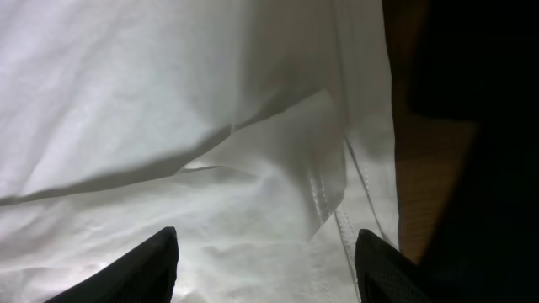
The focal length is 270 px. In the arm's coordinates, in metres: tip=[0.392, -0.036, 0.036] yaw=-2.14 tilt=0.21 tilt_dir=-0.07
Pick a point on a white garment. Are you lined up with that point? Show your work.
White garment: at (137, 78)
Spot straight below the gripper: (276, 197)
Gap right in the picture ≈ -0.067 m
Gap up in the picture ≈ 0.059 m
Picture right, in the arm's axes = (cos(yaw), sin(yaw)) = (cos(-2.14), sin(-2.14)) = (-0.539, -0.842)
Picture up, in the arm's axes = (-sin(yaw), cos(yaw)) = (0.842, -0.539)
Move = gap right · picture right + gap up · picture up = -0.067 · (-0.539, -0.842) + 0.059 · (0.842, -0.539) = (0.086, 0.025) m
New position = tip + move = (0.392, -0.036) + (0.086, 0.025) = (0.478, -0.011) m
Length of the move = √(0.086² + 0.025²) = 0.090 m
Lined up (within 0.02 m)? 0.090 ≥ 0.02, so no
